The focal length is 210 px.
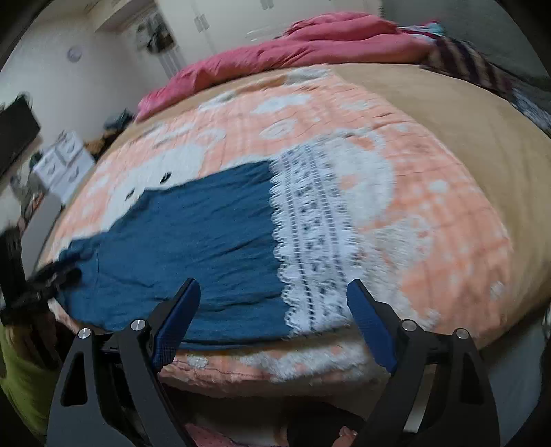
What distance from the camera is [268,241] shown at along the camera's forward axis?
188 millimetres

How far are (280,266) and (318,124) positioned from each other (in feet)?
0.852

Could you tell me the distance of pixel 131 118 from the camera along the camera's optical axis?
1868 millimetres

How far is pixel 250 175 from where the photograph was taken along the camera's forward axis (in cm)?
25.5

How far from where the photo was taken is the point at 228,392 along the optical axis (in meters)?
0.167

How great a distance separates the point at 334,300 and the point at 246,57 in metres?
1.070

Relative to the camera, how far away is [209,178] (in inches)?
11.27

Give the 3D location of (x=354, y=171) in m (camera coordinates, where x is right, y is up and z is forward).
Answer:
(0.095, 0.065, 0.229)

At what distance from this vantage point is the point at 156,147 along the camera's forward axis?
512 millimetres

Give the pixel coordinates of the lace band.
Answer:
(310, 234)

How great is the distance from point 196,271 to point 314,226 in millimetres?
122

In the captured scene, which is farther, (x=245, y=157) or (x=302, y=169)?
(x=245, y=157)

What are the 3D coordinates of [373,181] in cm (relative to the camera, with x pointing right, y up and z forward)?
(11.0, 5.0, 21.1)

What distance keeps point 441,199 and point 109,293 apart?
425 mm

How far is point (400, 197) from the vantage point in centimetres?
18.7

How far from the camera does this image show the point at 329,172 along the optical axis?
0.208 metres

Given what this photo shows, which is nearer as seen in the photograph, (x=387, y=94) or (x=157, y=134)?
(x=387, y=94)

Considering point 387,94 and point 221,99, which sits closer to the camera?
point 387,94
